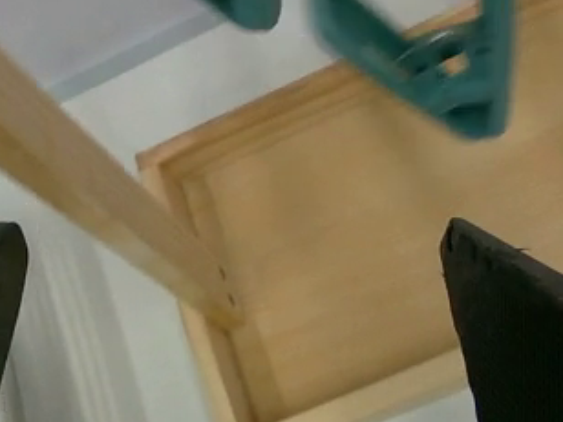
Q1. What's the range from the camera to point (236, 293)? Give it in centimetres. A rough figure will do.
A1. about 53 centimetres

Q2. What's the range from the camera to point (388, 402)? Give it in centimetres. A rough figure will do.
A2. about 44 centimetres

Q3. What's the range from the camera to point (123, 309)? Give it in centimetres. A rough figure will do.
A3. about 56 centimetres

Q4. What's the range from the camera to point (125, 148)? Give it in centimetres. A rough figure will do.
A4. about 61 centimetres

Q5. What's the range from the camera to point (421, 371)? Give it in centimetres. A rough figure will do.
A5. about 44 centimetres

